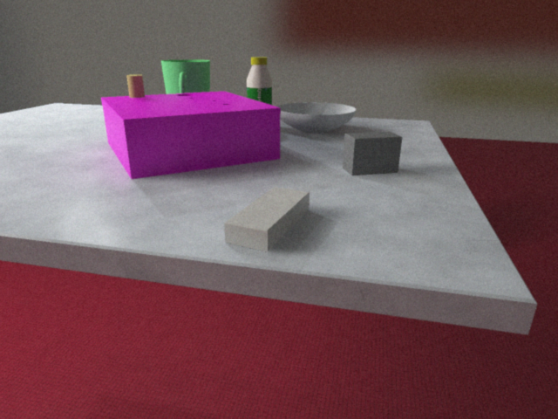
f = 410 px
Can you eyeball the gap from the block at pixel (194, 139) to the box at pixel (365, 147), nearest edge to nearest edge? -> 10 centimetres
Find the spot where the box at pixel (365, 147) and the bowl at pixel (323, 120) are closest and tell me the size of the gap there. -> 18 centimetres
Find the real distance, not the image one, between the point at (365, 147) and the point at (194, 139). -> 22 centimetres
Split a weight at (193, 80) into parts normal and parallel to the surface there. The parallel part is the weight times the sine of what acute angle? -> 86°
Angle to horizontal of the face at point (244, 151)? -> 90°
